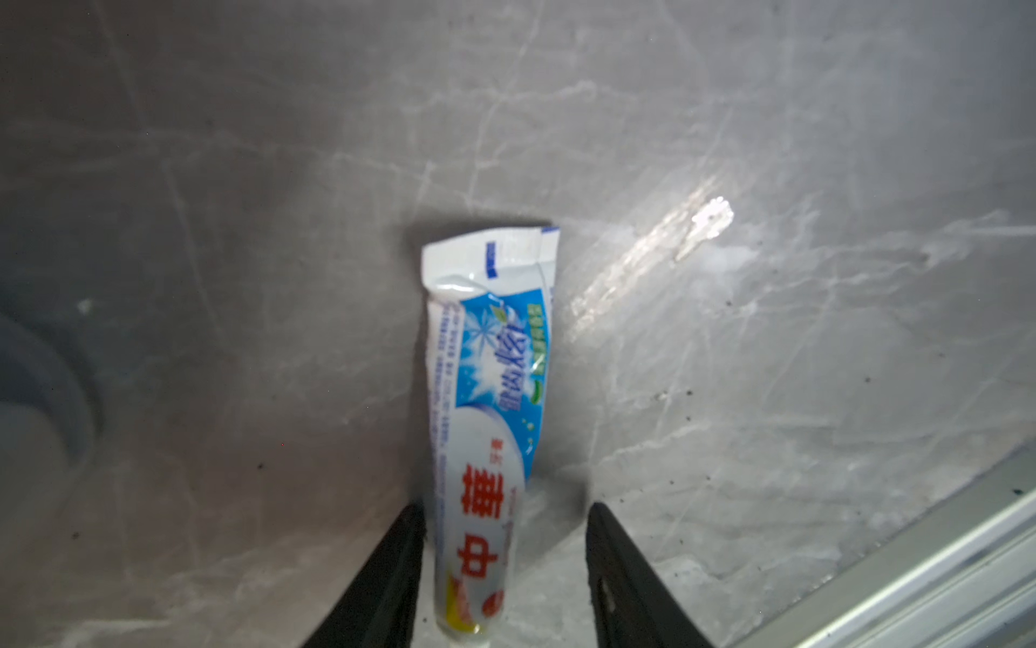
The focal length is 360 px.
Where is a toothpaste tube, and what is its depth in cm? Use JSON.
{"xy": [487, 273], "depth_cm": 7.1}
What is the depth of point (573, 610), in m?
0.114
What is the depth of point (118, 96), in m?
0.062
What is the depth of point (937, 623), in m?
0.135
